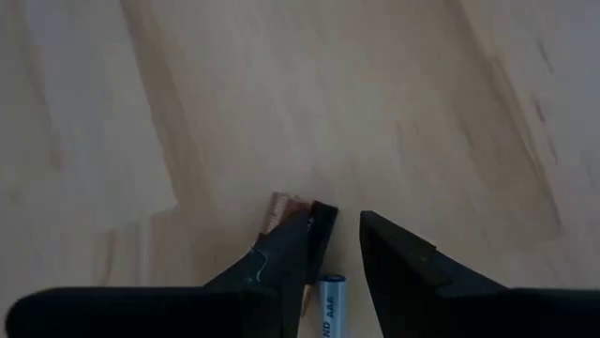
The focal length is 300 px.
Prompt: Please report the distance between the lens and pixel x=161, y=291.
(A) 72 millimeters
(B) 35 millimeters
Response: (B)

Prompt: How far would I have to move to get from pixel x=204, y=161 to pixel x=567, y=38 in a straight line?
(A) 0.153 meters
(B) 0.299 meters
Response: (A)

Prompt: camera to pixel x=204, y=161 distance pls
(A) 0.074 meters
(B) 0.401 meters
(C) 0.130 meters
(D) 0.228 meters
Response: (C)

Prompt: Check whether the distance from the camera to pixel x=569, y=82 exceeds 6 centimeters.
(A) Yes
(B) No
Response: (A)

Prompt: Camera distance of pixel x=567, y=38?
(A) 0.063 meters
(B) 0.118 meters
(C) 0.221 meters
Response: (B)

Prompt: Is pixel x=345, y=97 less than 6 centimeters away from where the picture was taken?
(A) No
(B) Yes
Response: (A)

